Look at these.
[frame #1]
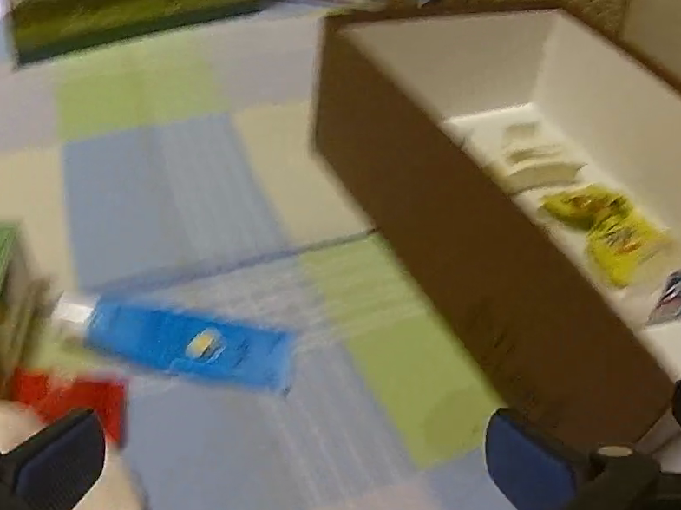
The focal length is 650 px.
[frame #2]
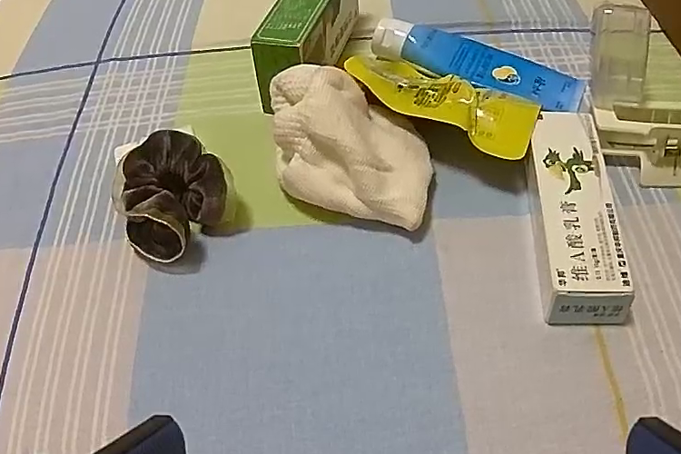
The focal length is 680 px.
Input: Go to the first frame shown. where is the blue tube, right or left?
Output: left
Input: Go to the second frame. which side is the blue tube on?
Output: right
